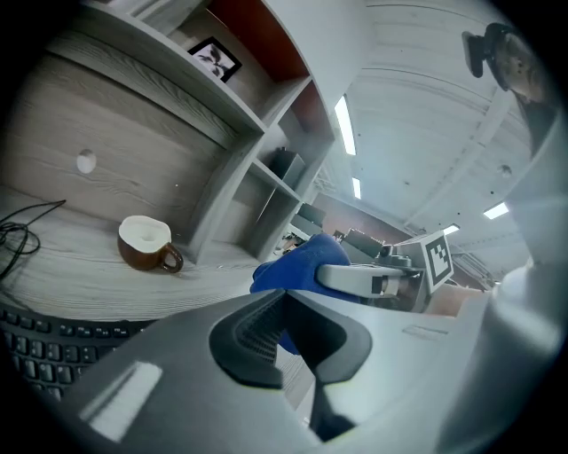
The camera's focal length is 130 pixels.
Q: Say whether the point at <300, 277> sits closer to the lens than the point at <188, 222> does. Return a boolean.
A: true
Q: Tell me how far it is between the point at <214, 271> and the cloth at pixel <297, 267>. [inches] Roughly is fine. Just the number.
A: 10
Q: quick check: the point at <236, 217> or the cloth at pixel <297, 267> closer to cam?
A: cloth at pixel <297, 267>
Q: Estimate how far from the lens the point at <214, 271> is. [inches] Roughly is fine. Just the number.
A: 12
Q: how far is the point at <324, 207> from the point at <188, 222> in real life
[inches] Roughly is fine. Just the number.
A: 207
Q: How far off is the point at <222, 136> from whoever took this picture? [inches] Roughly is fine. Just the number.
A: 11
